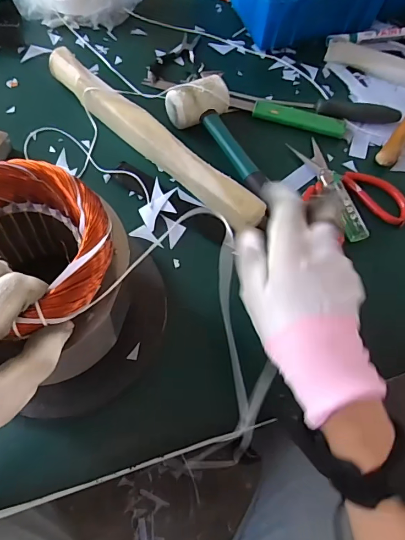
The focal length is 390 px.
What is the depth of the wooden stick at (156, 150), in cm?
45.8
